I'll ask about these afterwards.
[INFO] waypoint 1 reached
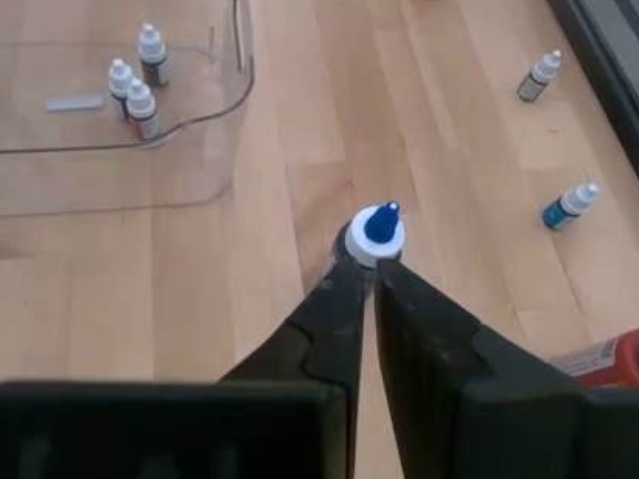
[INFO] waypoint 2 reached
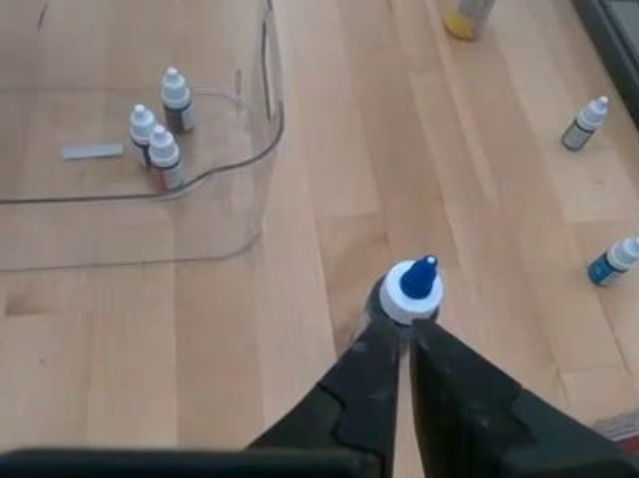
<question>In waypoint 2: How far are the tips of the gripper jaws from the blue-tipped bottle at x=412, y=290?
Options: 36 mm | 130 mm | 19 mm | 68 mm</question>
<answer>130 mm</answer>
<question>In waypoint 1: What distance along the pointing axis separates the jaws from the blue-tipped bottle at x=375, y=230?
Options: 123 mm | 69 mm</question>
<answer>123 mm</answer>
